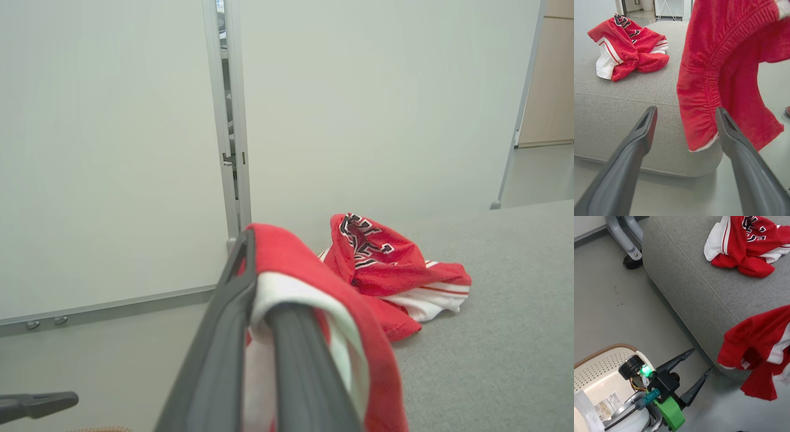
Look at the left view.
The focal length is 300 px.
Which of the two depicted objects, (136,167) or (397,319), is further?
(136,167)

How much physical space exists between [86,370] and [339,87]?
1.02 m

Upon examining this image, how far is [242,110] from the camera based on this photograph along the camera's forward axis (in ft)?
2.55

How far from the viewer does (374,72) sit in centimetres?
83.8

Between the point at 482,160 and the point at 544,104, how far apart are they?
8.538 ft

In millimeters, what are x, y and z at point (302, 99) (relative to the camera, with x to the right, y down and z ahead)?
(39, -315, 807)

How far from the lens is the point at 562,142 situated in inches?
121.53

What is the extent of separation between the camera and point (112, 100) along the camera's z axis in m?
0.68

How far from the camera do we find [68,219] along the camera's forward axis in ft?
2.40

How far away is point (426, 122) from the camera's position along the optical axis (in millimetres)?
937

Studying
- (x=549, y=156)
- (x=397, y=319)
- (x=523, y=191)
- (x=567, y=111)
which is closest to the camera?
(x=397, y=319)

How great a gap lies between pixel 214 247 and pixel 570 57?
11.872 ft

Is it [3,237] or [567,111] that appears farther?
[567,111]

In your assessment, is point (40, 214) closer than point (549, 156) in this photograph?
Yes

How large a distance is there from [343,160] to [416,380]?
67.9 centimetres

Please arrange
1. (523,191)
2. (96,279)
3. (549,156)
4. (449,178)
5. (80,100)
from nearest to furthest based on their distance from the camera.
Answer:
(80,100) < (96,279) < (449,178) < (523,191) < (549,156)

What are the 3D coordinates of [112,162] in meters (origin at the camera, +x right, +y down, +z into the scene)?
(-0.460, -0.141, 0.721)

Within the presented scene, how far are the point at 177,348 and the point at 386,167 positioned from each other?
2.677 feet

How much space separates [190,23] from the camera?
0.68 meters

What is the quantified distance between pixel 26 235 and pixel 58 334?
0.34 m

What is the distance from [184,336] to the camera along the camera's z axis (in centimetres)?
82.1

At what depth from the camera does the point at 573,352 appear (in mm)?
337

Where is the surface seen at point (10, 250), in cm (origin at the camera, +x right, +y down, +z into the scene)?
(-76.0, 9.6, 70.6)
